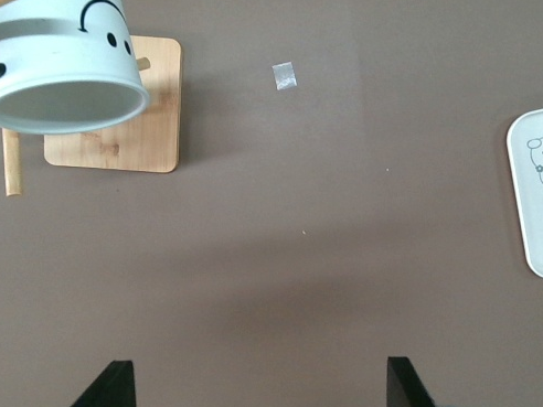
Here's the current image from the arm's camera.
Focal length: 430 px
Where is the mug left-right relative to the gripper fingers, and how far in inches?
left 4.6 inches
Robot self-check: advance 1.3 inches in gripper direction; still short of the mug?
yes
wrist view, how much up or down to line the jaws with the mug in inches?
up 5.2 inches
